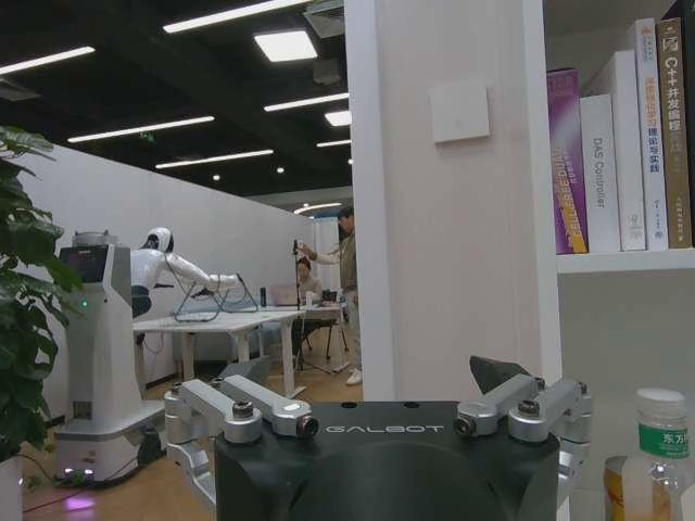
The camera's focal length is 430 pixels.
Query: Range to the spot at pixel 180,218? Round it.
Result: 4.6 metres.
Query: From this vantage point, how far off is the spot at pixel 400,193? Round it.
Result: 0.7 metres.
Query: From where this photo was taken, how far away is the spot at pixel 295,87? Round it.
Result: 6.1 metres.
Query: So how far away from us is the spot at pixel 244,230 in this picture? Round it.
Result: 5.5 metres.
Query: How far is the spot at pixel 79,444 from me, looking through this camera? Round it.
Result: 2.2 metres.
